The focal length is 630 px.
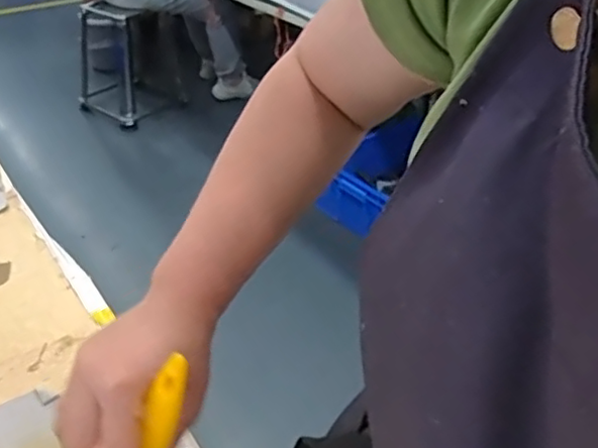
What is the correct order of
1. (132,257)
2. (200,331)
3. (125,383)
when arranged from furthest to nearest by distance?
(132,257) → (200,331) → (125,383)

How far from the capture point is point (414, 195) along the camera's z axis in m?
0.26

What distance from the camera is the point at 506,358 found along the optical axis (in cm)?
21.1

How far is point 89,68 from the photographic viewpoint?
271.0cm

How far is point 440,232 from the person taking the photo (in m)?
0.23

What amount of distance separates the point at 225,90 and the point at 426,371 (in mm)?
2581

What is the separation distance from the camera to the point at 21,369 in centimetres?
55.1

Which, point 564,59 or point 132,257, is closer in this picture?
point 564,59

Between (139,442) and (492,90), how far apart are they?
252 mm

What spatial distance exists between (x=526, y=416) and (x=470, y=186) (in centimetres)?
7.1

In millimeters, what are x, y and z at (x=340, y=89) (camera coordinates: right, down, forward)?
(24, -86, 408)

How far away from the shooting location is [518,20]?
20.8 centimetres

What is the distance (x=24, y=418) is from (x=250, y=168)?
0.30 m

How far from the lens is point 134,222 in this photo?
2253 millimetres

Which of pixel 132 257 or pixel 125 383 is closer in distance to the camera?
pixel 125 383

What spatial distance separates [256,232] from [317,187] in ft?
0.17

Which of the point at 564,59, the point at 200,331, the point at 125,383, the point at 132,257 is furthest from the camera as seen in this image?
the point at 132,257

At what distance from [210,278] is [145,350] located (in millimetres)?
60

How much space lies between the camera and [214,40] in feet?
7.99

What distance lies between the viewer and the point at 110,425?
0.34 metres

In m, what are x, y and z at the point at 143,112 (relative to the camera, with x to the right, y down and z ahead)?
(-0.639, -0.461, 2.511)

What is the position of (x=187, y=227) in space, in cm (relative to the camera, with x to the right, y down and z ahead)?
(-7.2, 0.2, 40.0)
